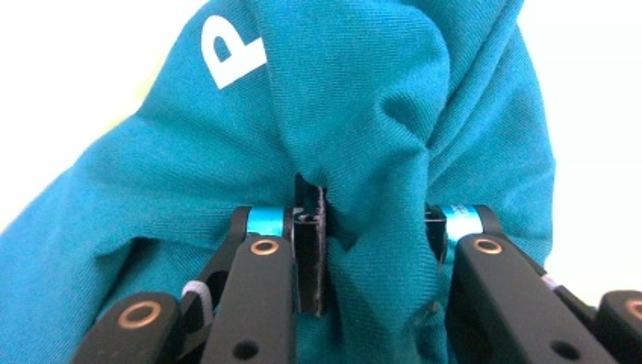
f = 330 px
Guess how far point (x=214, y=126) is from the lens.
Answer:
Approx. 9.7 cm
Guess how far point (x=368, y=179) is from the lens.
Answer:
Approx. 7.9 cm
Guess how far point (x=296, y=43) is from the lens.
Answer:
Approx. 8.3 cm
Guess how far point (x=329, y=304) is from the lens.
Answer:
Approx. 8.9 cm
Guess how far point (x=564, y=72) is from the lens.
Answer:
Approx. 14.4 cm
Guess how far point (x=112, y=173) is from the lens.
Answer:
Approx. 10.1 cm
From this vantage point, how far off is point (x=286, y=108)?
Answer:
Approx. 8.6 cm
